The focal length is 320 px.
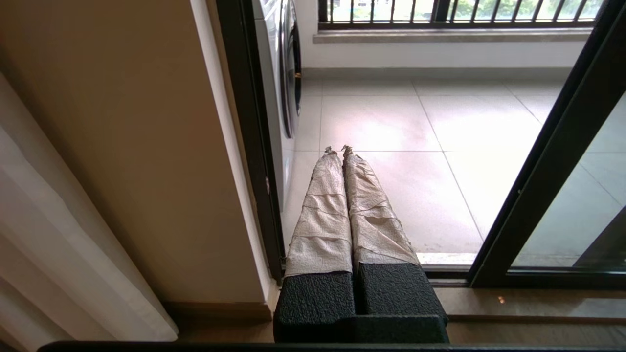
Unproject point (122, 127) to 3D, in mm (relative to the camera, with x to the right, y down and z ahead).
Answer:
(-274, -78, 453)

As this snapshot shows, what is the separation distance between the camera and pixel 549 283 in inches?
36.48

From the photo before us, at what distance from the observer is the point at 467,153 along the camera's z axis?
1.446 m

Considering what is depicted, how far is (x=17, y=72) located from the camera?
15.55 inches

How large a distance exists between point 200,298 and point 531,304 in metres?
0.909

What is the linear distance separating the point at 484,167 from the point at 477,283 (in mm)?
640

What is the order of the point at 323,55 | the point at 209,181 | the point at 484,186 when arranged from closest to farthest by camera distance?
the point at 209,181 → the point at 484,186 → the point at 323,55

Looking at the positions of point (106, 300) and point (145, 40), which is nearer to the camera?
point (145, 40)

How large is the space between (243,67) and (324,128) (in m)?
1.096

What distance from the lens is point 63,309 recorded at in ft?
1.650

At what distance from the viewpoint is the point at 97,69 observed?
39.7 centimetres

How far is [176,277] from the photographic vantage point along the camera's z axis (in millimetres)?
705

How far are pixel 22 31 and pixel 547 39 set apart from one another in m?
2.342

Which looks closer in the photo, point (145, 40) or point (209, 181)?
point (145, 40)

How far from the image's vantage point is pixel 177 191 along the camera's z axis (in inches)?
21.21

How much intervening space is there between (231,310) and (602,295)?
3.454ft

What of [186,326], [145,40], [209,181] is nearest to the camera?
[145,40]

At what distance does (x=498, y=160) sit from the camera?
141.9 centimetres

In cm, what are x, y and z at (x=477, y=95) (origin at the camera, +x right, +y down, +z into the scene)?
(91.5, -48.0, 176.4)

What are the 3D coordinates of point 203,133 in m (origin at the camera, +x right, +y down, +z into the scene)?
(-0.163, -0.070, 0.468)

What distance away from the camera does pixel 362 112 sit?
5.467 ft

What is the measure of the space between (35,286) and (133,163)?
0.725 ft

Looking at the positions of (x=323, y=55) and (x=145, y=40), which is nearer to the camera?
(x=145, y=40)
